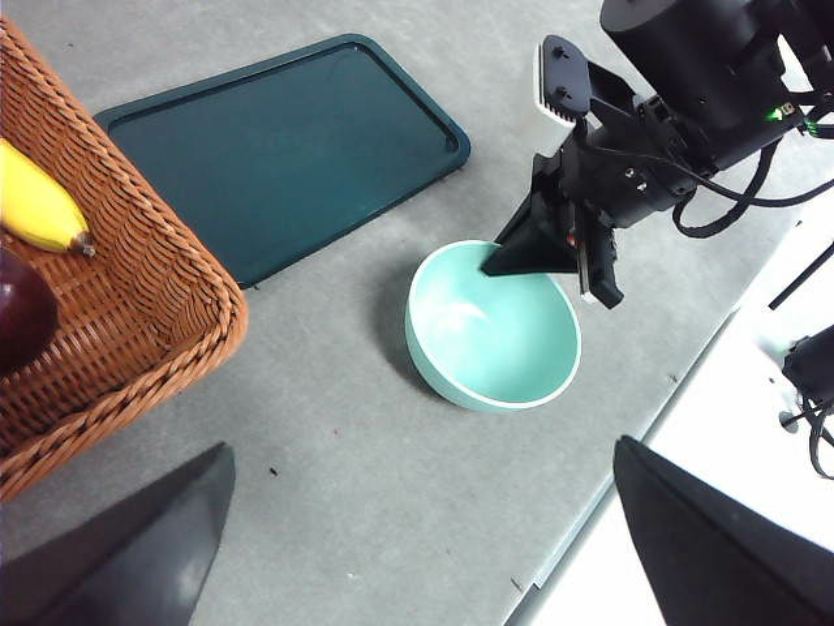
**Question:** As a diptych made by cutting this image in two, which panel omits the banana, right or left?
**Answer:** right

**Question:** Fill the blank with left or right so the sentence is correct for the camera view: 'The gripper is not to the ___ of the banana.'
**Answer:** left

